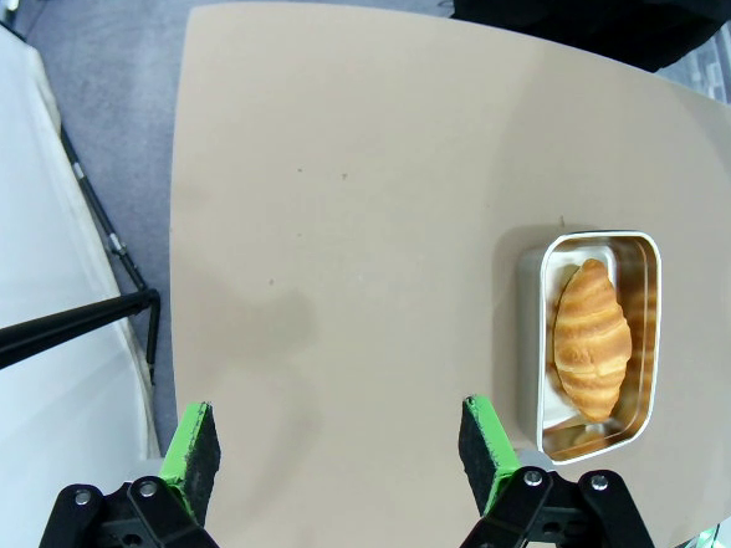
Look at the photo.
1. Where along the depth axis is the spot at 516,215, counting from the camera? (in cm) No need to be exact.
36
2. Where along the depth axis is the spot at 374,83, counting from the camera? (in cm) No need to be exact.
33
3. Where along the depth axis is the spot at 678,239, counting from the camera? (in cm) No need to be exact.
39
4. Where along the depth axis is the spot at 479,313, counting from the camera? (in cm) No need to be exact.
36
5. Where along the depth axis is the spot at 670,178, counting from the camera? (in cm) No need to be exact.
39
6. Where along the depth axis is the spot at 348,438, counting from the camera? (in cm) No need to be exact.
34
